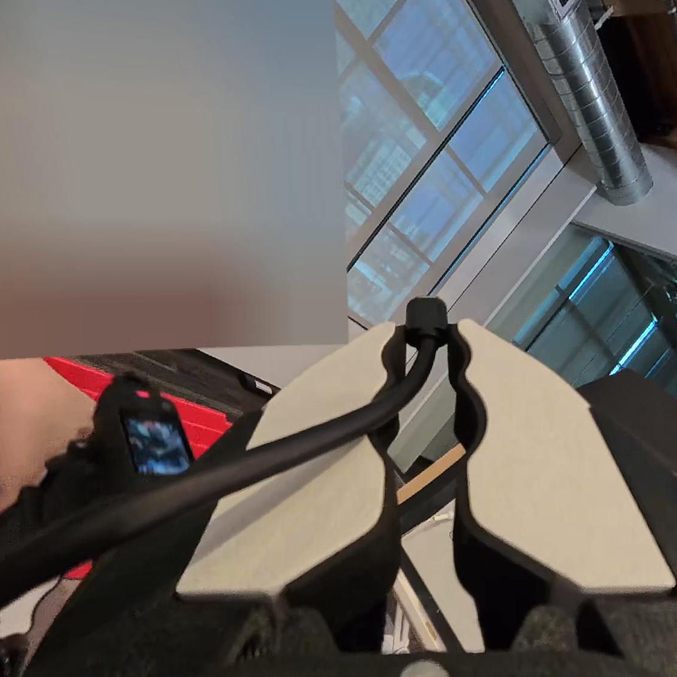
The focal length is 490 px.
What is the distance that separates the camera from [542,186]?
367.1 centimetres

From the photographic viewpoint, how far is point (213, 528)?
7.6 centimetres

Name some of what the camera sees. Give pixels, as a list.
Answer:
- black USB-C cable (291,444)

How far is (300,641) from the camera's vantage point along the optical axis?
5.8 cm

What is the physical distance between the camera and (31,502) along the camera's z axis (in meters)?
0.311

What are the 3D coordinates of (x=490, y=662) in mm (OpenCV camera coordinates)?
(17, 35, 49)

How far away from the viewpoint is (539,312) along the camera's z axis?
173.52 inches

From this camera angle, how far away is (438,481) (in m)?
0.598

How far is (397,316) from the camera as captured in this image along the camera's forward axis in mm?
3835

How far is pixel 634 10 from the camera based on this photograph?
244.2 centimetres
